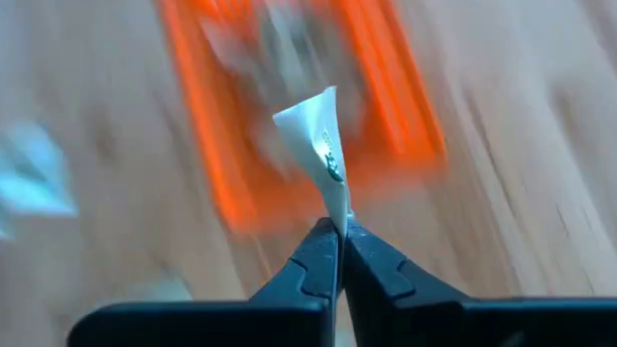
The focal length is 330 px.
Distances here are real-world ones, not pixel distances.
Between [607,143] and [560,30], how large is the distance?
76mm

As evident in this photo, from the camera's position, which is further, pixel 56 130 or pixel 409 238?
pixel 56 130

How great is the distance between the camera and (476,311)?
0.116 ft

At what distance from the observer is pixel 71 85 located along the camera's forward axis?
231 mm

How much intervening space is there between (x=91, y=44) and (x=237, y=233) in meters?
0.171

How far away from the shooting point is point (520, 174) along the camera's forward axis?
200 mm

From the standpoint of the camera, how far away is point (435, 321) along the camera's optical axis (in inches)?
1.69

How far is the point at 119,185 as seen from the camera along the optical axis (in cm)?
22.2

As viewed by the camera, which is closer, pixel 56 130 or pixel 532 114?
pixel 532 114

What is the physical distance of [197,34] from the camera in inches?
7.82

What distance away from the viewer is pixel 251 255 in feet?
0.690

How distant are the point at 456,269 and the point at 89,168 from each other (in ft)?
0.821

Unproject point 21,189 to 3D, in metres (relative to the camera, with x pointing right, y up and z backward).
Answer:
(-0.199, -0.011, -0.226)

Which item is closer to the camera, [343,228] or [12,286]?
[343,228]

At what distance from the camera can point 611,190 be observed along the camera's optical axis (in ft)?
0.637

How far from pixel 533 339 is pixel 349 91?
0.187 metres

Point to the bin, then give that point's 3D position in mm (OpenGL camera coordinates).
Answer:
(394, 93), at (55, 51, -209)

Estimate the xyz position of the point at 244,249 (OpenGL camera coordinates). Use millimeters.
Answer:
(-41, -49, -211)
